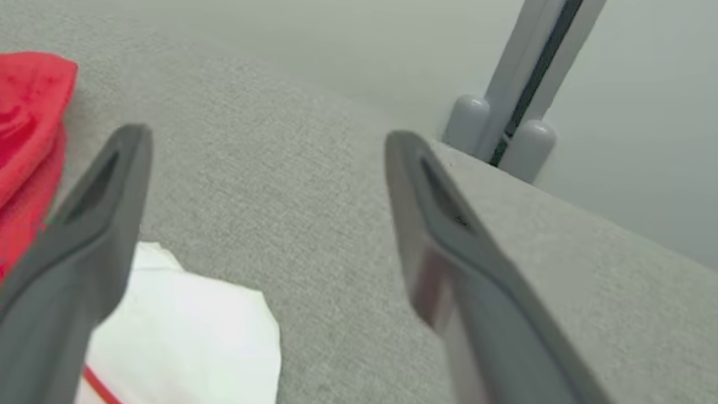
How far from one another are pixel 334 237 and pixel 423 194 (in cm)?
22.3

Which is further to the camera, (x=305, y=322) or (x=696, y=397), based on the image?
(x=696, y=397)

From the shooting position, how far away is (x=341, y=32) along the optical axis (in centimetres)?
68.3

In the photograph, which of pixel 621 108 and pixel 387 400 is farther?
pixel 621 108

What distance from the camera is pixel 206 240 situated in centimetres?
29.1

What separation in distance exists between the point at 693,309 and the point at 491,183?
12.4 centimetres

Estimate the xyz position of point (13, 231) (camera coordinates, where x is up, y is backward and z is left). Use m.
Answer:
(-0.015, -0.254, 0.158)

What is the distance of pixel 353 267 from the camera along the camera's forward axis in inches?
11.94

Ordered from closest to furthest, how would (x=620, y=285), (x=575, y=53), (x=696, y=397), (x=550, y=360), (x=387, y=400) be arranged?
(x=550, y=360) < (x=387, y=400) < (x=696, y=397) < (x=620, y=285) < (x=575, y=53)

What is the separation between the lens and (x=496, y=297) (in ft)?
0.261

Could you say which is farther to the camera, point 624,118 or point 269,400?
point 624,118

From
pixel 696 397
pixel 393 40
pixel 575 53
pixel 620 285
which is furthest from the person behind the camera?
pixel 393 40

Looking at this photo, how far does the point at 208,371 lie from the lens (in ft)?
0.756

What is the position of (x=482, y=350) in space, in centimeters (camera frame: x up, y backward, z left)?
(-1.7, -7.6, -1.4)

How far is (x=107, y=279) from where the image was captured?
81 millimetres

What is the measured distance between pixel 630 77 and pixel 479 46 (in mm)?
141

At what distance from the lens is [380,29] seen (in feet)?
2.159

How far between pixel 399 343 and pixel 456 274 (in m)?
0.203

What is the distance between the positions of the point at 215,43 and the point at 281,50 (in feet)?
0.973

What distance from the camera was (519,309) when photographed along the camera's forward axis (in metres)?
0.078

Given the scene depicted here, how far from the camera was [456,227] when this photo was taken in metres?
0.088

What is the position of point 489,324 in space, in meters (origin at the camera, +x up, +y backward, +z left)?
(-0.014, -0.077, -0.015)

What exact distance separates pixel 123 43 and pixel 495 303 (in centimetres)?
39.8
